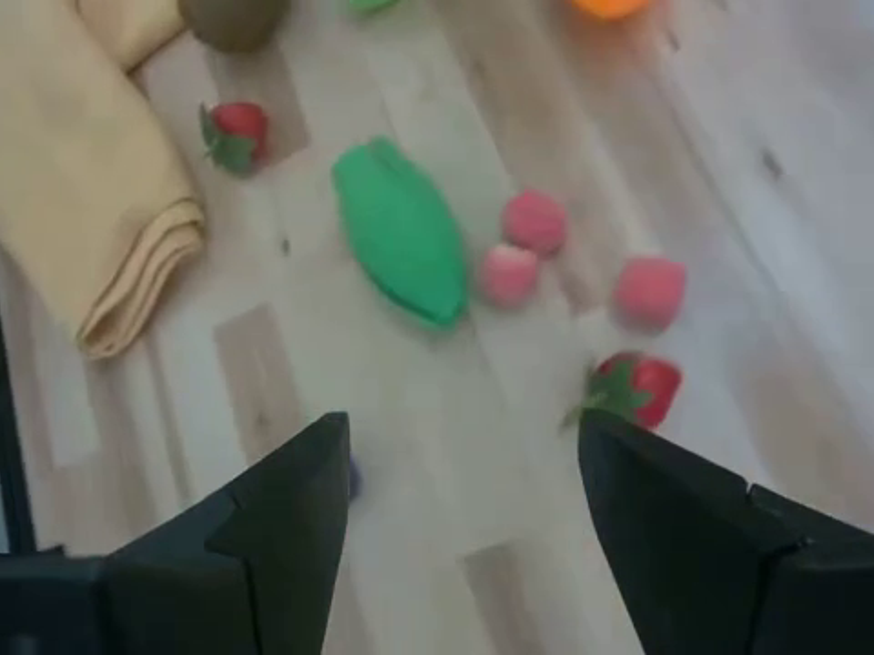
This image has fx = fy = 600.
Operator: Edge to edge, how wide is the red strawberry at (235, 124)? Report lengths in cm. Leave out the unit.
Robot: 3.2
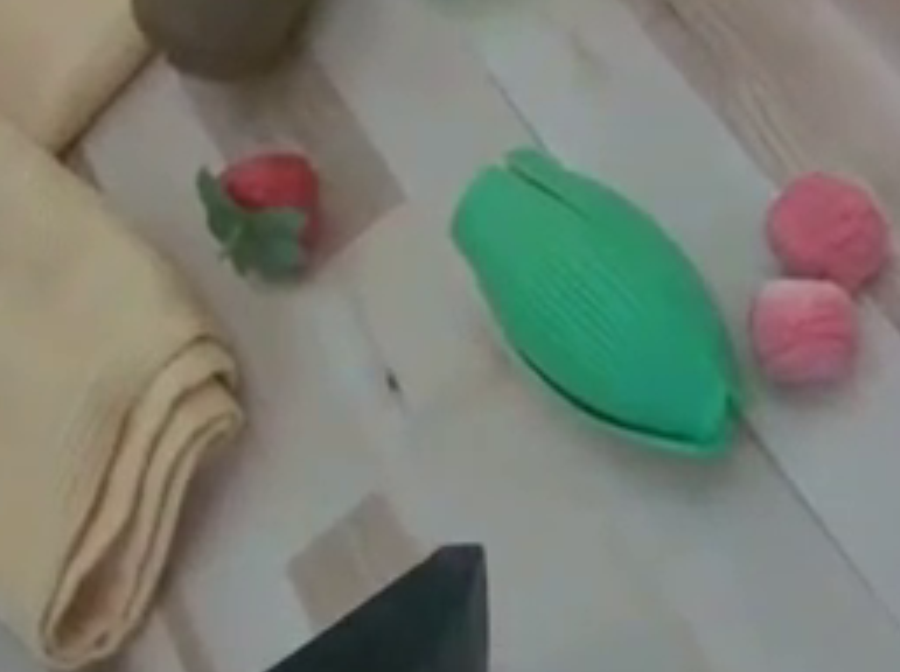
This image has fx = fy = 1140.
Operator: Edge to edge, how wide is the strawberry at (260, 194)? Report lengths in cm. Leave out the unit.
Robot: 3.3
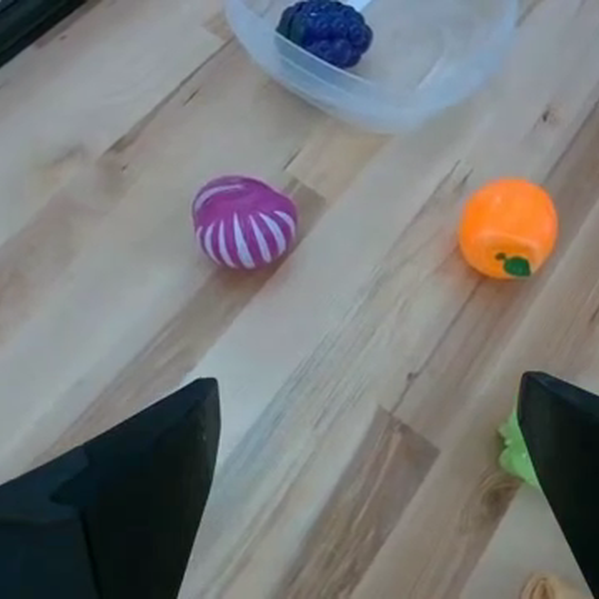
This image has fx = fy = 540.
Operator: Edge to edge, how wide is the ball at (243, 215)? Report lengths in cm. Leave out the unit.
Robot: 5.3
